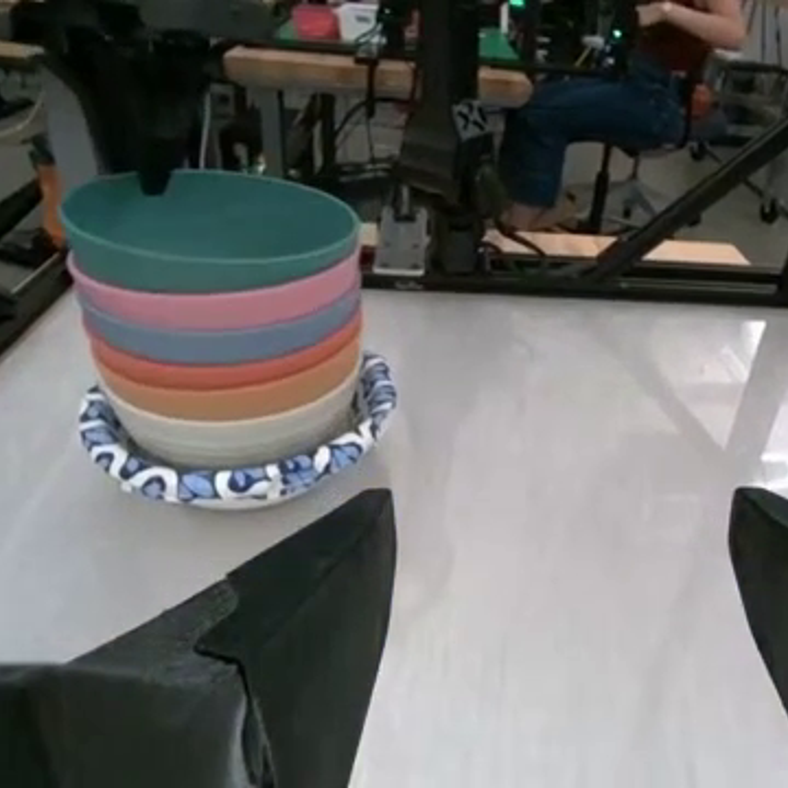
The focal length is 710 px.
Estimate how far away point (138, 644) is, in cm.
6.2
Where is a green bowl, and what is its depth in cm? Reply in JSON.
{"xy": [235, 230], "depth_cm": 44.9}
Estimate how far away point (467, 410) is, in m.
0.599
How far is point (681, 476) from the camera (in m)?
0.549
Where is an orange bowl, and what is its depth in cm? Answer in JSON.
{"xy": [259, 401], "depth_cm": 39.3}
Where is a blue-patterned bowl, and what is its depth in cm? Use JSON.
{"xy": [215, 489], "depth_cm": 40.4}
